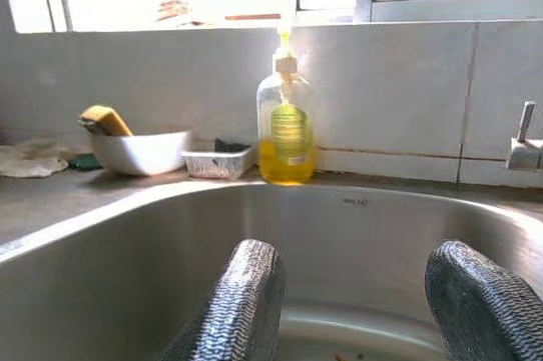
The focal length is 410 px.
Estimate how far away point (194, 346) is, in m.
0.060
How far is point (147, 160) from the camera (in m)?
0.501
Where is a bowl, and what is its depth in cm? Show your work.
Pixel: (152, 154)
Edge pixels: (96, 155), (182, 152)
Apparent size = √((182 - 96)² + (155 - 152)²) = 86 px
Physical size ≈ 10.7 cm
Depth = focal length · physical size / apparent size = 410 · 10.7 / 86 = 51.0 cm
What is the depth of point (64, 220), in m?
0.363
